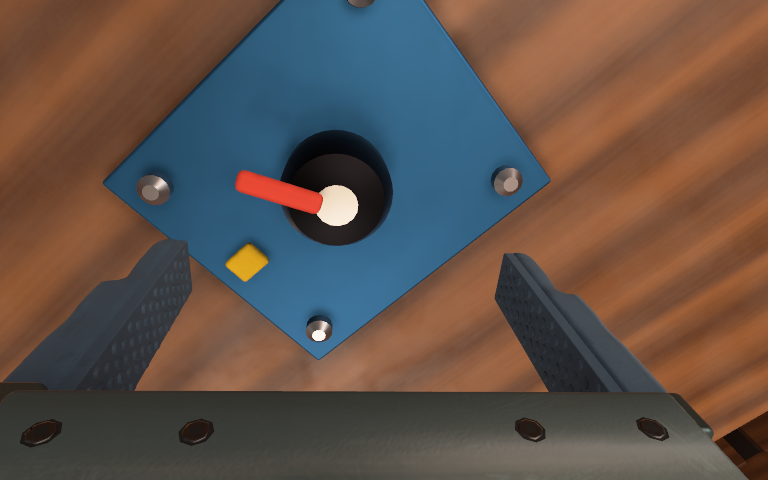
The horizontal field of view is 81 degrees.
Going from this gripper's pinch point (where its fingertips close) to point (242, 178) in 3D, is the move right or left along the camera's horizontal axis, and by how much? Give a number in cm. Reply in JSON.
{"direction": "left", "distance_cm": 4.8}

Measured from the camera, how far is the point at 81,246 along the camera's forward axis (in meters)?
0.25

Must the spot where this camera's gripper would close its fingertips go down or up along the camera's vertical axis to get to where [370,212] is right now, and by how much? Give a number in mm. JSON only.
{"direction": "up", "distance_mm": 24}

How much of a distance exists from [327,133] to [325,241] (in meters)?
0.05

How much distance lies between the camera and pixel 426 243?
0.855 ft

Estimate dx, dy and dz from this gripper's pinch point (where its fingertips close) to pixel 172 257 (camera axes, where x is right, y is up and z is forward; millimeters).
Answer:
(-54, 6, -23)

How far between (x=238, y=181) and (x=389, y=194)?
0.07 m

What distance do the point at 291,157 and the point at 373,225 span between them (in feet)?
0.17

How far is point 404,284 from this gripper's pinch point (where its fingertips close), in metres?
0.11

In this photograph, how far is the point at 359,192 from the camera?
21.0 centimetres

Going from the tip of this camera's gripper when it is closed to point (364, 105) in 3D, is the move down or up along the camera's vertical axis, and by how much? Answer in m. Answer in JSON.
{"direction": "up", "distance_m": 0.079}

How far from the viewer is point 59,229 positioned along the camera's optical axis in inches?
9.66

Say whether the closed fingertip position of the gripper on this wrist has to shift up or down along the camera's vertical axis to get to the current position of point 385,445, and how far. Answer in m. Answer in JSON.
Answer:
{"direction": "down", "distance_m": 0.019}

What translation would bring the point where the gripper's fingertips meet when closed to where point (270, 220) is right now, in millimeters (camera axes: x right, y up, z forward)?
(-50, 22, 83)

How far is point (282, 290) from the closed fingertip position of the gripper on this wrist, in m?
0.11

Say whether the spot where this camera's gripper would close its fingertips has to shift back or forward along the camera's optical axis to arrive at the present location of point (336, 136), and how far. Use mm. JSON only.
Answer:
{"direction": "forward", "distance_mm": 51}

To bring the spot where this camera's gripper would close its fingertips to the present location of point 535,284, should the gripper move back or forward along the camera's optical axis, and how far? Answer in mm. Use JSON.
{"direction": "back", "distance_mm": 19}

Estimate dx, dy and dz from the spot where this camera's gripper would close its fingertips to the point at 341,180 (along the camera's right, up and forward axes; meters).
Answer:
(-0.007, 0.038, 0.043)

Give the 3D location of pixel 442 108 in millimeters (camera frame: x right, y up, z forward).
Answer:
(30, 67, 230)

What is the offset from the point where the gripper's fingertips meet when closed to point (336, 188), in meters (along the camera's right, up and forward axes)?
(-0.009, 0.035, 0.041)
